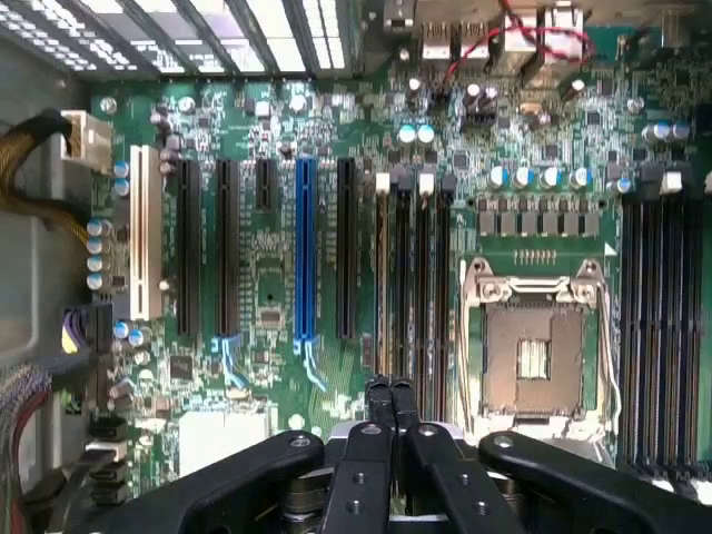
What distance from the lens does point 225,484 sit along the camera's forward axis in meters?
0.084

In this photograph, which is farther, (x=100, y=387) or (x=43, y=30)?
(x=100, y=387)

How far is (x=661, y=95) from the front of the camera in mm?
219

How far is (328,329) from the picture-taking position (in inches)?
8.92

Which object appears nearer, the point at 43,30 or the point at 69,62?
the point at 43,30

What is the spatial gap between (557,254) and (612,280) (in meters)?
0.031

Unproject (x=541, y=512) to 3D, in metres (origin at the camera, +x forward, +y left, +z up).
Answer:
(0.094, -0.041, -0.052)

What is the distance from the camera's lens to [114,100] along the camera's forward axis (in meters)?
0.227

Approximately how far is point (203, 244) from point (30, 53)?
0.371 feet

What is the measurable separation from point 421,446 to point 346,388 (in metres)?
0.125

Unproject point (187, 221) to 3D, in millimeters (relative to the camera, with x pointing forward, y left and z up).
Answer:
(221, 85, 25)

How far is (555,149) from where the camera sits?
0.721 ft

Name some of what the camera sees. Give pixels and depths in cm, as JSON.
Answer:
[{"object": "ram", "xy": [381, 279], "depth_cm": 22.3}, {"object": "green motherboard", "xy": [268, 279], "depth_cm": 22.8}, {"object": "bare processor socket", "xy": [534, 346], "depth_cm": 22.1}]

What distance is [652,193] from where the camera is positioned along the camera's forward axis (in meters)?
0.203

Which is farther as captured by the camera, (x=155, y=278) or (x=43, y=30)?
(x=155, y=278)

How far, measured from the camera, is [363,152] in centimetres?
22.5

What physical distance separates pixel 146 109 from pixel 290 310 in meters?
0.130

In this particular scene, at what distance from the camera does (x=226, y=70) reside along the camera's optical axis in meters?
0.218
